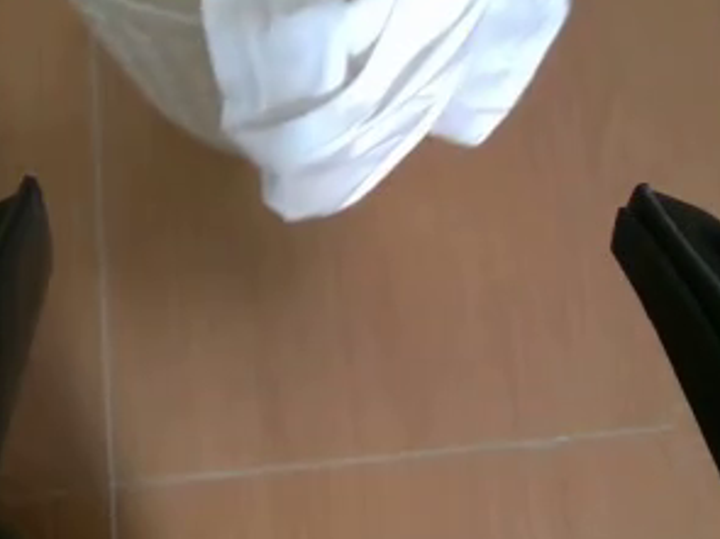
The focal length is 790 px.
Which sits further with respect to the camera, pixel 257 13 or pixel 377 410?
pixel 377 410

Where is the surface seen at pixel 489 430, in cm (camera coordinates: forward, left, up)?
(73.4, -11.4, -14.4)

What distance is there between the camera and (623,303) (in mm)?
760

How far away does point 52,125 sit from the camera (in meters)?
0.794

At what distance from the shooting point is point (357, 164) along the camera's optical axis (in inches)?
18.84

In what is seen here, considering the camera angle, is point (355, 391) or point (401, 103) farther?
point (355, 391)

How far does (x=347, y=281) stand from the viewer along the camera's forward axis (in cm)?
76.4

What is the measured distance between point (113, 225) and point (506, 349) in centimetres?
39.7

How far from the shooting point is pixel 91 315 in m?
0.749

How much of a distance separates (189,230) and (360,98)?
14.35 inches

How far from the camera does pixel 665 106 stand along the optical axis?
813mm

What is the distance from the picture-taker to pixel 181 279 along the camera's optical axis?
760 millimetres

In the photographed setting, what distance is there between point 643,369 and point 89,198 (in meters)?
0.554

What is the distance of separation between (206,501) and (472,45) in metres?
0.461

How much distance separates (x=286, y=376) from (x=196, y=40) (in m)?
0.354

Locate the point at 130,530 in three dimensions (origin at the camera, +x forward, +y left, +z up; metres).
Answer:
(0.702, 0.207, -0.235)

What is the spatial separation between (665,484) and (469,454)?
0.170 m

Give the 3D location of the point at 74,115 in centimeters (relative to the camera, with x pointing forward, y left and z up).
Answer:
(79.8, 29.8, 16.1)

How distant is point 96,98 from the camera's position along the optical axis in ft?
2.635

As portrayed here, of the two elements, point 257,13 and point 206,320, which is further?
point 206,320

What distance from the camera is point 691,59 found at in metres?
0.827
